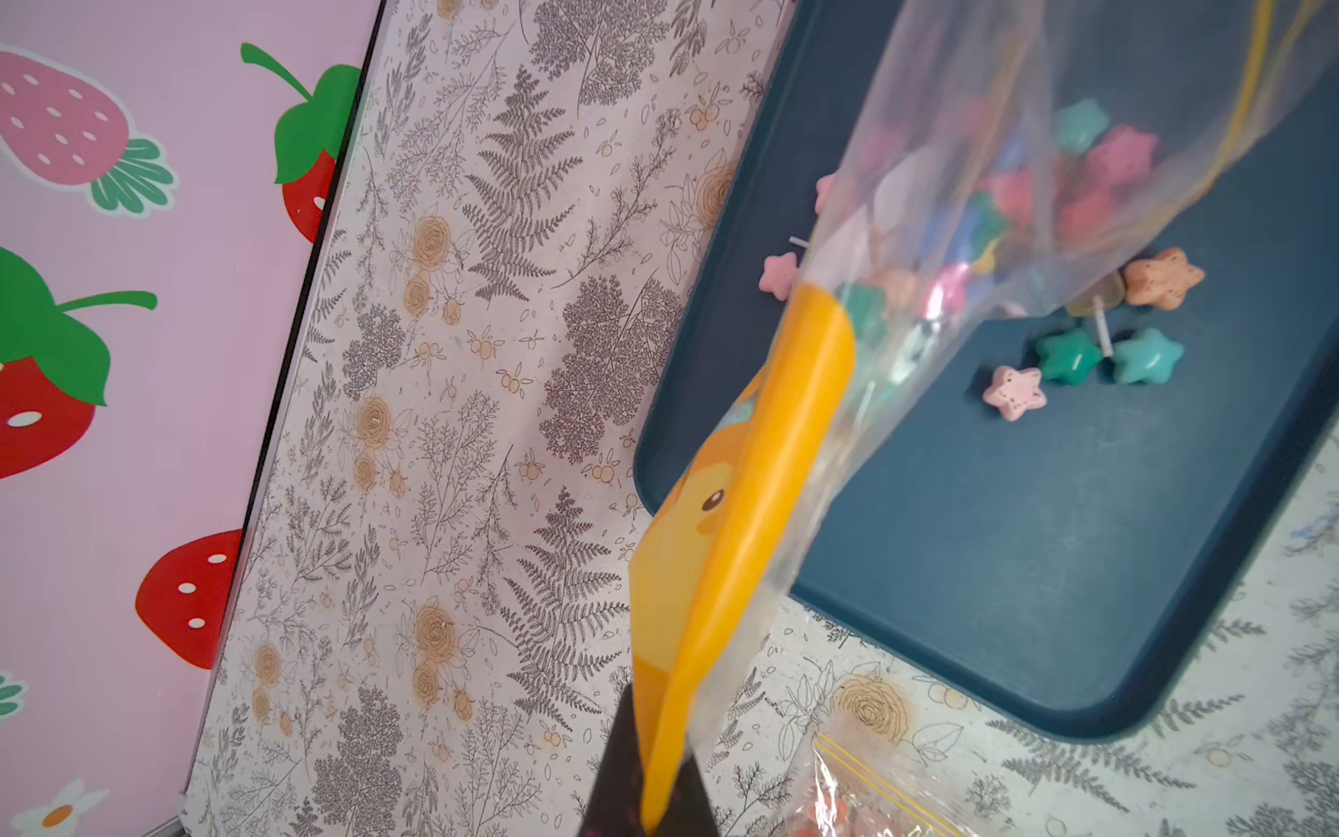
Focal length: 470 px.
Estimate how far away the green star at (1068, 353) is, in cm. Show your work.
Real span ≈ 2.3 cm
Endpoints: (1062, 333), (1078, 384)
Span in pixels = √((1078 − 1062)² + (384 − 333)²) = 53 px
Depth = focal length × real span / span in pixels = 470 × 2.3 / 53 = 20.4 cm
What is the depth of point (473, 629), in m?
0.36
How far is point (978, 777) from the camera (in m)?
0.24
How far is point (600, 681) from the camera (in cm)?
31.8
